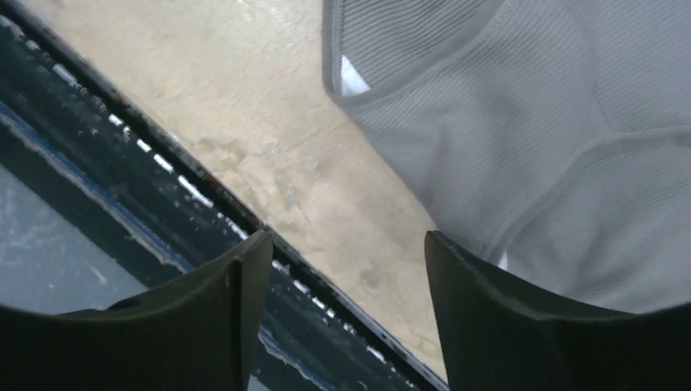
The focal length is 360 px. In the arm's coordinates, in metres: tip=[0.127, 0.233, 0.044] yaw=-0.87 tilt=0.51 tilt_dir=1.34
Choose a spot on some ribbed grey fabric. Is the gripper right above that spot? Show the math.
Ribbed grey fabric: at (524, 118)
Spot straight below the gripper: (372, 198)
Error right in the picture: about 0.062 m
Error up in the picture: about 0.047 m
Picture right, in the arm's axes = (cos(yaw), sin(yaw)) = (cos(-0.87), sin(-0.87)) = (0.645, -0.764)
Picture up, in the arm's axes = (-sin(yaw), cos(yaw)) = (0.764, 0.645)
Move = error right * picture right + error up * picture up = 0.062 * (0.645, -0.764) + 0.047 * (0.764, 0.645) = (0.076, -0.017) m
Goal = tip + move = (0.127, 0.233) + (0.076, -0.017) = (0.203, 0.216) m
Length of the move = sqrt(0.076^2 + (-0.017)^2) = 0.078 m
Lined up (within 0.02 m)? 0.078 >= 0.02, so no
